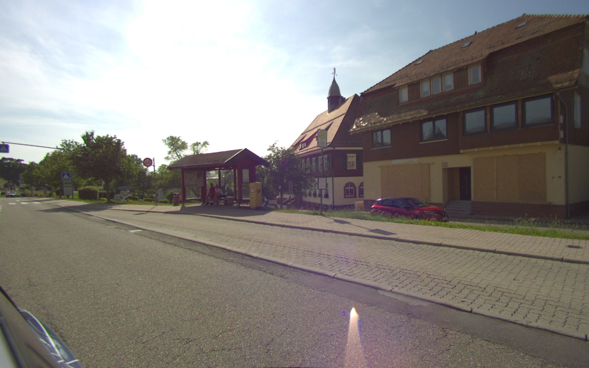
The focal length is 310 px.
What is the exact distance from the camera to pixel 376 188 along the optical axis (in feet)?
87.3

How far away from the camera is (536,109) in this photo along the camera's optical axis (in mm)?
16648

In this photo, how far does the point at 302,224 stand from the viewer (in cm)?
1000

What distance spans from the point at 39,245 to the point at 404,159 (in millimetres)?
22809

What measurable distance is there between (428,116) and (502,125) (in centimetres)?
462

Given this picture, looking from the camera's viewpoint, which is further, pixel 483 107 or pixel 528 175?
pixel 483 107

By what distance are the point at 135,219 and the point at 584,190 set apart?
2374 cm

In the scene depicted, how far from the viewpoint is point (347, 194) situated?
39.7m

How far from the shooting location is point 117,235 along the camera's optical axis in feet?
30.2

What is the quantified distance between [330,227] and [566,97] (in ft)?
52.3

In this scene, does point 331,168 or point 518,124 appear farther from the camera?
point 331,168

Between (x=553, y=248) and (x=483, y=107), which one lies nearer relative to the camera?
(x=553, y=248)

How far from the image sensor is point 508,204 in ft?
59.6

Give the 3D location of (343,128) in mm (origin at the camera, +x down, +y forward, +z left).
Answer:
(-7006, 40665, -7130)

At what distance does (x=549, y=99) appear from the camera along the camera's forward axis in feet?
53.0

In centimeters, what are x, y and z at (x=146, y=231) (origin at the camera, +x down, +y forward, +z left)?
(156, 1006, 473)

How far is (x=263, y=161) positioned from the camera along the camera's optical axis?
1795cm

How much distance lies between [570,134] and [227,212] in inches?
707

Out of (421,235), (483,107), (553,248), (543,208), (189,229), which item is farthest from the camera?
(483,107)

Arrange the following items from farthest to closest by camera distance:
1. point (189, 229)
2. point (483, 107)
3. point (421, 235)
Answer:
point (483, 107) → point (189, 229) → point (421, 235)

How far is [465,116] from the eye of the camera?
1961 centimetres

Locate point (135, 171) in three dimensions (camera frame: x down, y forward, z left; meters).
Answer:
(-1.04, 28.29, 14.26)

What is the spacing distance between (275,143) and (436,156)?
20802 millimetres
